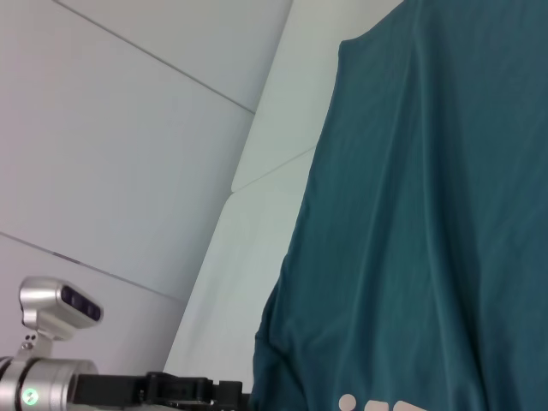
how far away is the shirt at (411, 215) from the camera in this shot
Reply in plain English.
From the lens, the shirt at (411, 215) is about 42.4 cm away.

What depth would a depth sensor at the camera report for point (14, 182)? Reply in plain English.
Seen from the camera, point (14, 182) lies at a depth of 86.1 cm.

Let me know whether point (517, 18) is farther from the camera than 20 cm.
Yes

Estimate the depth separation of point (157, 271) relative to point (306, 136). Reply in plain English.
The difference in camera distance, point (157, 271) minus point (306, 136), is 22.6 cm.

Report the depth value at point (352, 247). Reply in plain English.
Measured from the camera, point (352, 247) is 48.5 cm away.

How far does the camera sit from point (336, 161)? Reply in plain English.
The camera depth at point (336, 161) is 59.1 cm.

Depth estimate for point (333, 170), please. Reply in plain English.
Looking through the camera, point (333, 170) is about 58.6 cm away.

